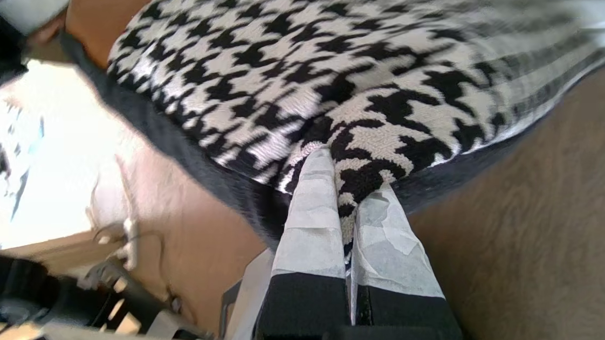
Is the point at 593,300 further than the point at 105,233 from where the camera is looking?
No

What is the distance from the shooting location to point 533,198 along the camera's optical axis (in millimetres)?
585

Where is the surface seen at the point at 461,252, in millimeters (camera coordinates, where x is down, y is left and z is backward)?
(162, -310, -666)

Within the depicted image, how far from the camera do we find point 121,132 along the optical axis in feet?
4.908

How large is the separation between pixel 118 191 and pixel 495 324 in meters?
1.505

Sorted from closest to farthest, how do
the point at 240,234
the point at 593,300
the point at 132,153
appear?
the point at 593,300, the point at 240,234, the point at 132,153

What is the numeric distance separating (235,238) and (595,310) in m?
0.872

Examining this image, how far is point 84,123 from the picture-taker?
5.475ft

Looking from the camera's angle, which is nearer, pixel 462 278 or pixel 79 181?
pixel 462 278

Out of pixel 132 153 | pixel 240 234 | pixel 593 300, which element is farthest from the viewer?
pixel 132 153

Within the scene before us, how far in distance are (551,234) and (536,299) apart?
120 millimetres

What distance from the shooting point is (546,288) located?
0.581 m

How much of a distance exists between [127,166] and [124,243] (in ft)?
1.129

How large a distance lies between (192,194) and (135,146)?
43.0cm

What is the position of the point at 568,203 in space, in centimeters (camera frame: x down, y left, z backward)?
(5.6, -43.6, -55.5)

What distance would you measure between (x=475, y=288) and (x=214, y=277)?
83.0 centimetres

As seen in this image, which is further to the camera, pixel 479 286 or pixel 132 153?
pixel 132 153

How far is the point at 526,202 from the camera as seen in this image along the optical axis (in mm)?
592

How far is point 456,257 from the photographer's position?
0.671 m

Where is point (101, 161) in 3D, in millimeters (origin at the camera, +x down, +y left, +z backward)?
(-37, 935, -1617)

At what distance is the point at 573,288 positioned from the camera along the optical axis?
0.557m

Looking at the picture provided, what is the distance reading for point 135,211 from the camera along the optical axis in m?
1.489

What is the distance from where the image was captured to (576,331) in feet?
1.829
